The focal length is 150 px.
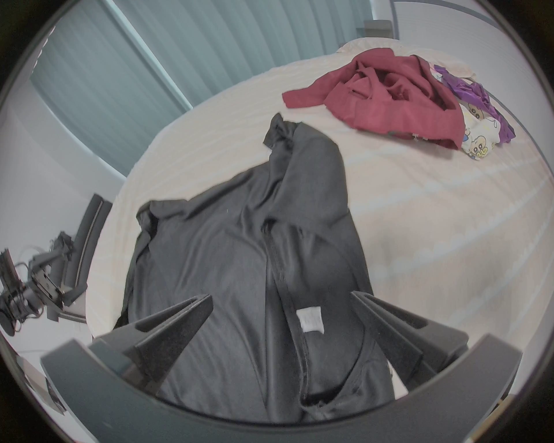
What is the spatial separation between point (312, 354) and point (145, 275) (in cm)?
30.8

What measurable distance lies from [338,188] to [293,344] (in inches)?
6.84

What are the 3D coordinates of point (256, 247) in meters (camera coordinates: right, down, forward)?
(-0.023, 0.030, 0.174)

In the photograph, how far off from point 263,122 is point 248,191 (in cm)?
22.2

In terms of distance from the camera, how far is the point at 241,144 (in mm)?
303

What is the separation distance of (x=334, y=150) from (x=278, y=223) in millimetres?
127

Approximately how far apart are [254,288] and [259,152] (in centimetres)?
22.9

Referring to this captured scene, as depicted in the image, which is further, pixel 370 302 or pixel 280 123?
pixel 280 123

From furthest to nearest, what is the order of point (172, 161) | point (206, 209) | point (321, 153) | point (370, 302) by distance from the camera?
point (172, 161) > point (206, 209) > point (321, 153) > point (370, 302)

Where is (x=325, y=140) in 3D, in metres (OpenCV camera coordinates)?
(0.072, -0.118, 0.196)

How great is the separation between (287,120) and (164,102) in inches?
61.05

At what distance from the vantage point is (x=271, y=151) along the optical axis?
0.249 m

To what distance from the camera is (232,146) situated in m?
0.310

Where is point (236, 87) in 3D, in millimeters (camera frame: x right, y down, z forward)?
(-243, -815, 696)

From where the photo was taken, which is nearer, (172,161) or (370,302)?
(370,302)

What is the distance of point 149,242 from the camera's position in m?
0.258

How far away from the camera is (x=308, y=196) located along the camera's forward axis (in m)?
0.178

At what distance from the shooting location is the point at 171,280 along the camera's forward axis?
0.646 feet

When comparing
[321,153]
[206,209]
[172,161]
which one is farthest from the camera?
[172,161]

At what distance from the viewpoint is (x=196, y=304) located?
0.072 m

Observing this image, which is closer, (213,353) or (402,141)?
(213,353)

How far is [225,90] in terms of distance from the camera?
30.01 inches

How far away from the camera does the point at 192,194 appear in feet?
0.910
